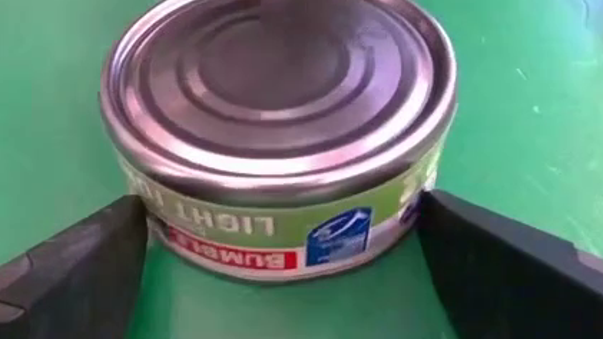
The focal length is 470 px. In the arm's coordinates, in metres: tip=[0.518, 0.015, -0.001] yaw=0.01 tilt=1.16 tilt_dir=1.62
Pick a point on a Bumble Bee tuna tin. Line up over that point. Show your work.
Bumble Bee tuna tin: pixel (281, 118)
Spot straight below the gripper: (289, 212)
Offset right in the picture ≈ -0.001 m
Offset up in the picture ≈ 0.004 m
Picture right, in the arm's axes = (cos(yaw), sin(yaw)) = (cos(0.01), sin(0.01)) = (1.000, 0.010)
Picture up, in the arm's axes = (-sin(yaw), cos(yaw)) = (-0.010, 1.000)
Move = offset right × picture right + offset up × picture up = -0.001 × (1.000, 0.010) + 0.004 × (-0.010, 1.000) = (-0.001, 0.004) m
Target = tip + move = (0.518, 0.015) + (-0.001, 0.004) = (0.517, 0.019) m
Distance to move = √((-0.001)² + 0.004²) = 0.004 m
Already lined up (within 0.02 m)? 0.004 < 0.02, so yes
